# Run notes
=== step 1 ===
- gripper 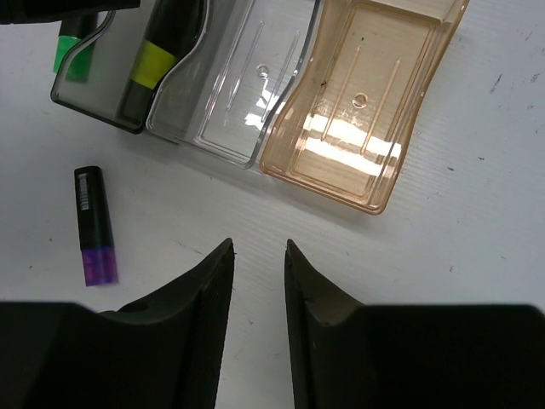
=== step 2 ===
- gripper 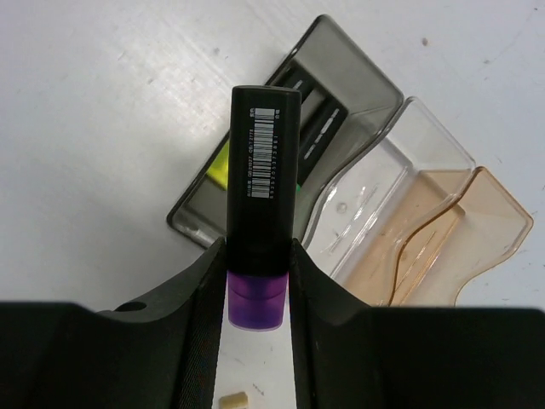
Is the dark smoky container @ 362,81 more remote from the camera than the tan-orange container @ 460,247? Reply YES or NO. NO
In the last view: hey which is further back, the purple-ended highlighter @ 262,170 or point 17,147 point 17,147
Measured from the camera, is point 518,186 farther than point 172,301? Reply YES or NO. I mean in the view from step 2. YES
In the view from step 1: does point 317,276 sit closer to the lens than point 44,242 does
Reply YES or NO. YES
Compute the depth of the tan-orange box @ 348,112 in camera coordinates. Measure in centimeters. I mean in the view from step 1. 25.9
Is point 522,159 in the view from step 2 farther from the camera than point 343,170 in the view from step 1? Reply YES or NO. YES
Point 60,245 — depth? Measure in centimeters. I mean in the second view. 23.4
